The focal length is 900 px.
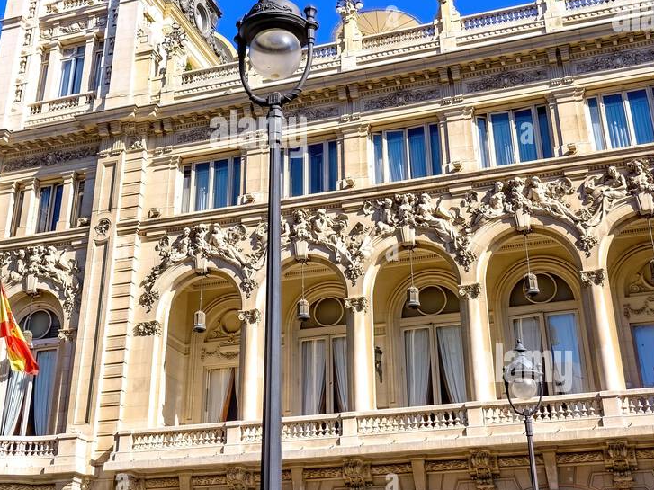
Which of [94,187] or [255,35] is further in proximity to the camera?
[94,187]

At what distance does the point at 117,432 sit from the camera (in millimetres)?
25207

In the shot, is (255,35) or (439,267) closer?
(255,35)

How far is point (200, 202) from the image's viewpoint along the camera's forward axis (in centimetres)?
2903

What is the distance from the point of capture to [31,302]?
29.1 m

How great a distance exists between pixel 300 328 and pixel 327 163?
17.0 feet

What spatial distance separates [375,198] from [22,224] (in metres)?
12.6

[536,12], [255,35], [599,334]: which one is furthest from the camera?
[536,12]

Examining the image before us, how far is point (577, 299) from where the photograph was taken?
83.6ft

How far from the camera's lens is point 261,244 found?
26816mm

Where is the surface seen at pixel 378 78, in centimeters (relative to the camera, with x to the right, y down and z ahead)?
(159, -517, 2769)

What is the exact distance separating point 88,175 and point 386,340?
1170 centimetres

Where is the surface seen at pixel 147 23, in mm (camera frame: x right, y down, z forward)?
(-6644, -8217, 32428)

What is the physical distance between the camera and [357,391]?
964 inches

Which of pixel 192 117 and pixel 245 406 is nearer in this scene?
pixel 245 406

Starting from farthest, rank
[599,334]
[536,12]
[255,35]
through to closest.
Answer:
[536,12], [599,334], [255,35]

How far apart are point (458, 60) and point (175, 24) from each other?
13581 millimetres

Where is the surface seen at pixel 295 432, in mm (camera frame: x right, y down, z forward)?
(-855, 4948, 24110)

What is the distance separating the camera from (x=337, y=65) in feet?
93.5

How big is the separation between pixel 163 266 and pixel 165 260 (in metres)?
0.22

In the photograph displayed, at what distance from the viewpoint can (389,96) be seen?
27.9 meters

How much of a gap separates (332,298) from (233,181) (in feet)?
16.2

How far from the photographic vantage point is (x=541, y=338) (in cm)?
2548
